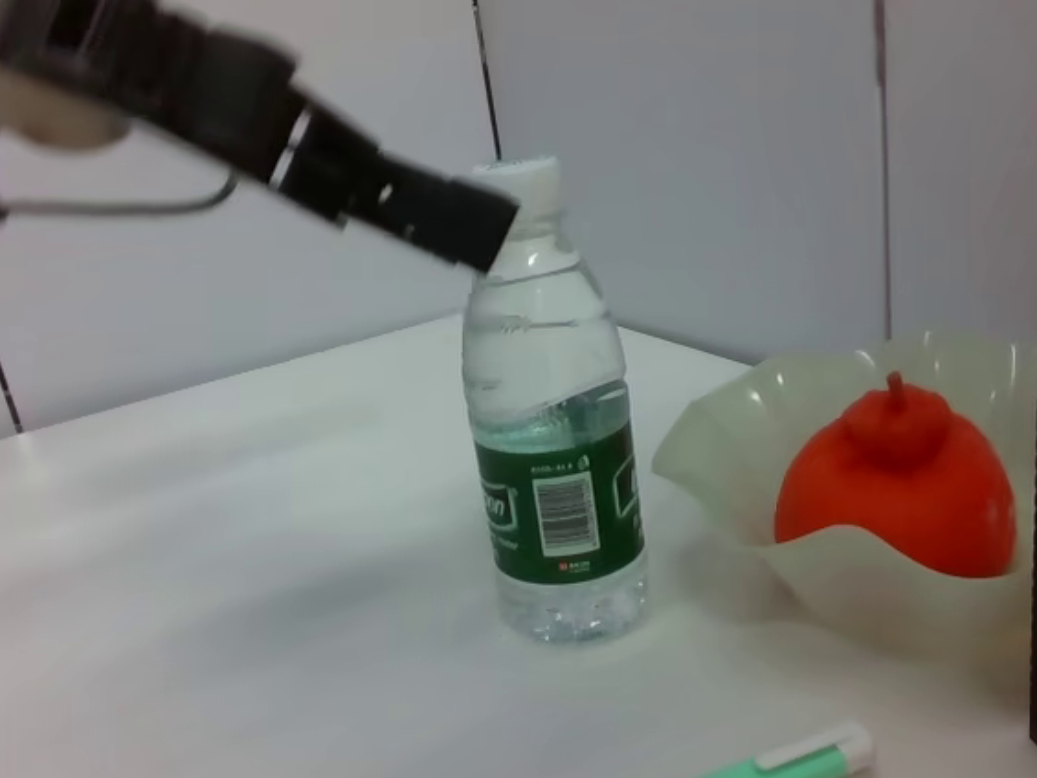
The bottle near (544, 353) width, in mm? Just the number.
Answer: 57
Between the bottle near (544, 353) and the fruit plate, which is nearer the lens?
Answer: bottle
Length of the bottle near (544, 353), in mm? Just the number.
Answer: 179
